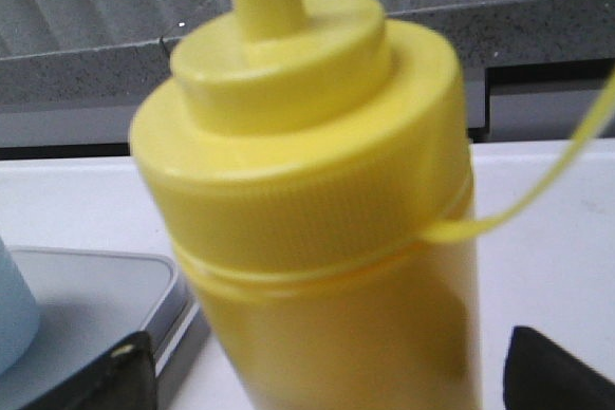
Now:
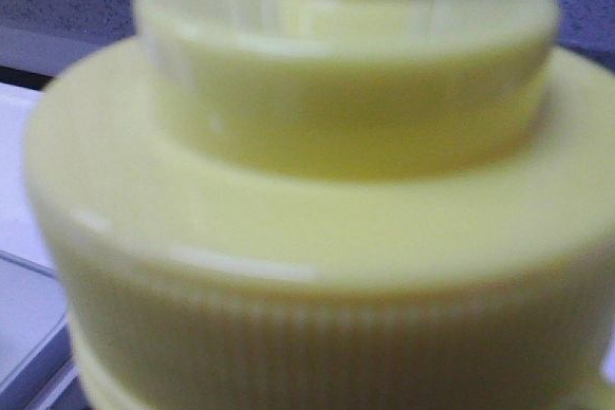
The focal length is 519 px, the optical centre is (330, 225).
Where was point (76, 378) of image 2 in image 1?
[189, 325]
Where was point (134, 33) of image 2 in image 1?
hidden
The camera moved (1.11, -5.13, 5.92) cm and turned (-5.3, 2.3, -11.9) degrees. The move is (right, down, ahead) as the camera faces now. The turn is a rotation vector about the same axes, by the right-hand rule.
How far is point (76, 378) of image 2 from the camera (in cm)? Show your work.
In image 1: (189, 325)
Lens distortion: small
With the camera's turn undone = (189, 325) rotated by (5.3, -2.3, 11.9) degrees = (155, 244)
Shift in y = 244 - 378 = -134 px
Pixels from centre = 244 - 225 = 19 px
Depth = (focal length * move down - pixels from centre * move ahead) / shift = (519 * (-5.13) - 19 * 5.92) / (-134) = (-2662.47 - 112.48) / (-134) = -2774.95 / (-134) = 20.7 cm
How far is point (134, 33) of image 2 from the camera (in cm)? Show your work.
In image 1: hidden, so can't triangulate
Depth ~ 34.0 cm
